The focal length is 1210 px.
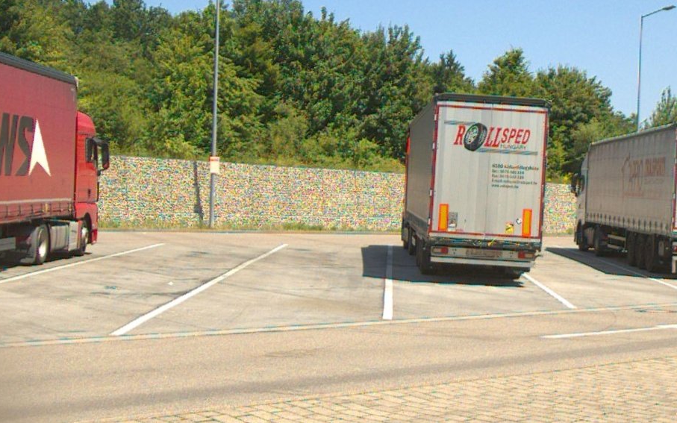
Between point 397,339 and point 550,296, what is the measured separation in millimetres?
9274

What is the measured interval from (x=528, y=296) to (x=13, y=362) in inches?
532

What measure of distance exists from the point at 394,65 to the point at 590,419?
53.4 m

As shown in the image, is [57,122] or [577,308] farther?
[57,122]

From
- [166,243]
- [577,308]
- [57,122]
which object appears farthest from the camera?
[166,243]

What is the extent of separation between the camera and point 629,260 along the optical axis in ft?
122

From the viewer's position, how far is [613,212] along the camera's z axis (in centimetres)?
4013

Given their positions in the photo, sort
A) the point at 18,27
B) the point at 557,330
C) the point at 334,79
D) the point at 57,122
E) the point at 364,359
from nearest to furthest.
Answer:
the point at 364,359
the point at 557,330
the point at 57,122
the point at 18,27
the point at 334,79

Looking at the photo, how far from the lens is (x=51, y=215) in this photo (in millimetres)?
26685

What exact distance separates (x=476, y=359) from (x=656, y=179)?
2226cm

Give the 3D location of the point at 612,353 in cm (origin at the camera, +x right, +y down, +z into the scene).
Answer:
(316, 157, 1370)

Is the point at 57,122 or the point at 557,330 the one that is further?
the point at 57,122

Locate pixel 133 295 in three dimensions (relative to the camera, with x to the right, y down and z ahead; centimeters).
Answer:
(-351, 138, 2092)

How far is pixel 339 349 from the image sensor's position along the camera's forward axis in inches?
557

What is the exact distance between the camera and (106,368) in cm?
1200

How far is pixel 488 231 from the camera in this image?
87.0 feet

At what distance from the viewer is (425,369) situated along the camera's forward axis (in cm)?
1182

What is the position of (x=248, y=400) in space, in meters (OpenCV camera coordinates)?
(-0.72, 1.46, 9.85)

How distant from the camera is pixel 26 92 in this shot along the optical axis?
971 inches

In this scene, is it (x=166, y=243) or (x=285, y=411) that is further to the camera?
(x=166, y=243)

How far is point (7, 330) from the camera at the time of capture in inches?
617

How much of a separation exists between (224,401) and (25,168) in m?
16.1

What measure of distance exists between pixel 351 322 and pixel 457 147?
9.09m
